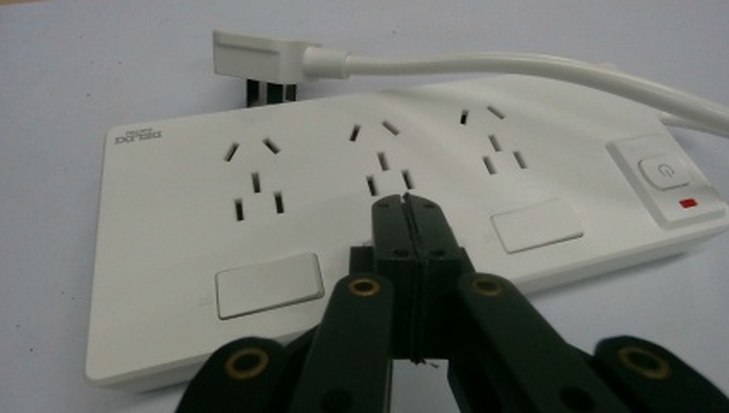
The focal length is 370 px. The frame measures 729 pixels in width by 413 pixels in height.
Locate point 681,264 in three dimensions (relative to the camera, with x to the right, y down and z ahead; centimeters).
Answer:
(12.9, 2.3, 15.0)

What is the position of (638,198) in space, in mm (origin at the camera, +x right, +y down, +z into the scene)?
(99, -3, 133)

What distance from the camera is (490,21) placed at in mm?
216

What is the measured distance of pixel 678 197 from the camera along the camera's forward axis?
13.2cm

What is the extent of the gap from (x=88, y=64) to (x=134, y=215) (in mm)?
110

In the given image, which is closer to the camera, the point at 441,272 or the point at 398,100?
the point at 441,272

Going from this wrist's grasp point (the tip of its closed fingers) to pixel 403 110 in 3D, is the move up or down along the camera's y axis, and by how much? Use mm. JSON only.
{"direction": "up", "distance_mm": 45}

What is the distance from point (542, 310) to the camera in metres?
0.137

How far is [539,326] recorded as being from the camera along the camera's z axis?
6.2cm

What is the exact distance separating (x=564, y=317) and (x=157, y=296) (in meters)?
0.136

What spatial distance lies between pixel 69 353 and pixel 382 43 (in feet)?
0.616

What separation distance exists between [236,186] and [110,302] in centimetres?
4.8

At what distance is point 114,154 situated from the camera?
126 mm

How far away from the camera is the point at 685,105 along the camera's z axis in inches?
4.38

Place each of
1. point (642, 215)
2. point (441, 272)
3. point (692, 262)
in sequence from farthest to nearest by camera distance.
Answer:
point (692, 262)
point (642, 215)
point (441, 272)

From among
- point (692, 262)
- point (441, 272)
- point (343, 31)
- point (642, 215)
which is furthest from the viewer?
point (343, 31)

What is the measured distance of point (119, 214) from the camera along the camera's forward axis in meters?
0.116

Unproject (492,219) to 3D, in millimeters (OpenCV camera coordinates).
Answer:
(42, 4, 124)

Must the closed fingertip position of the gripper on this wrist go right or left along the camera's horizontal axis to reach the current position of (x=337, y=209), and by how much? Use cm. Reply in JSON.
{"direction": "left", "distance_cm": 1.8}

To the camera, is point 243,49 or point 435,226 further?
point 243,49

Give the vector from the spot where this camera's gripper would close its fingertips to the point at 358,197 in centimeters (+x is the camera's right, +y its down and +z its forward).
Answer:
(-1.2, -1.1, 1.1)

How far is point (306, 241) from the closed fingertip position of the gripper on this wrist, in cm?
2.8

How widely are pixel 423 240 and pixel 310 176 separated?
5.7 cm

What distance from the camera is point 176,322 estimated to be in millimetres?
102

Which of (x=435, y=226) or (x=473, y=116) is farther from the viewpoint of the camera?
(x=473, y=116)

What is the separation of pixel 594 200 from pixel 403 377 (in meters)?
0.090

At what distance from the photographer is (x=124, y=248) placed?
0.111 m
